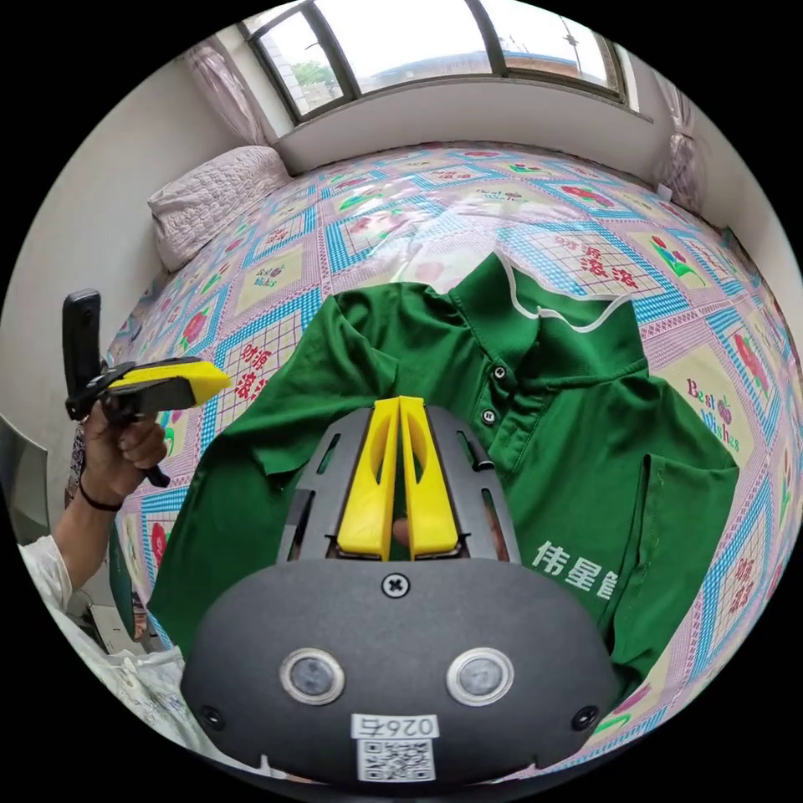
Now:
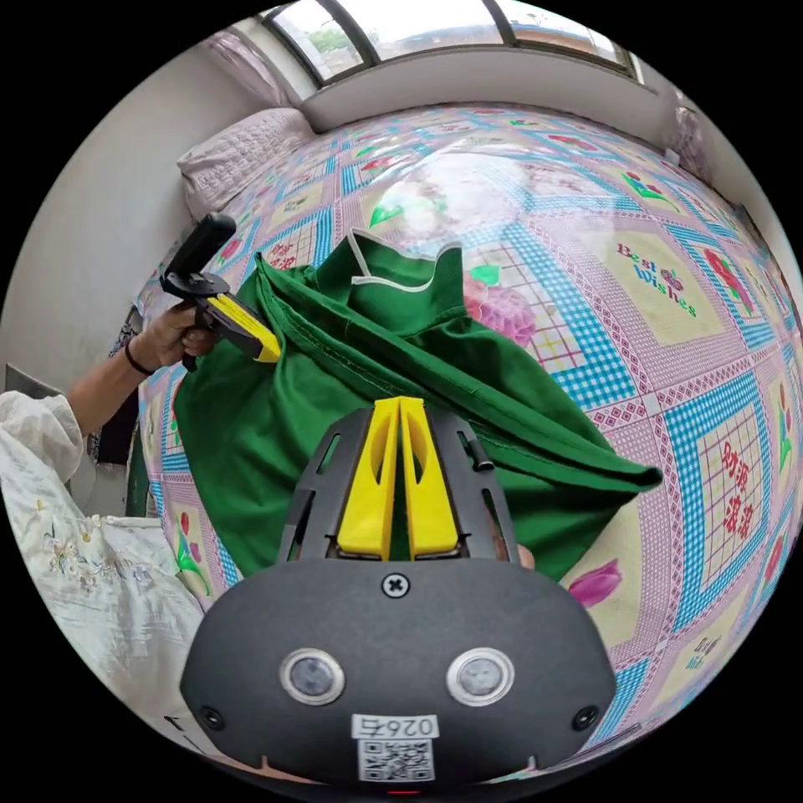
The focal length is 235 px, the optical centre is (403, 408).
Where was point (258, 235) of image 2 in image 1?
[224, 316]
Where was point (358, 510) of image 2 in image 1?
moved
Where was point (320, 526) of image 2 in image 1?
on the gripper
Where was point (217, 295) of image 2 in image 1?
moved
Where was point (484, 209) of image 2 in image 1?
hidden
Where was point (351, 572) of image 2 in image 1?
on the gripper
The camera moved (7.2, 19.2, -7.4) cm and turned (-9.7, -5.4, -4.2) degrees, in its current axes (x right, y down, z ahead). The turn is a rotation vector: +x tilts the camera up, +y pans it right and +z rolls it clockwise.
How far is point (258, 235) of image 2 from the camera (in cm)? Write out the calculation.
In image 1: (224, 316)
Lens distortion: too large to triangulate
Depth by eye ≈ 49.9 cm
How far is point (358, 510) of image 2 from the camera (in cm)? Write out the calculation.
In image 1: it moved, so can't triangulate
Depth by eye ≈ 6.9 cm
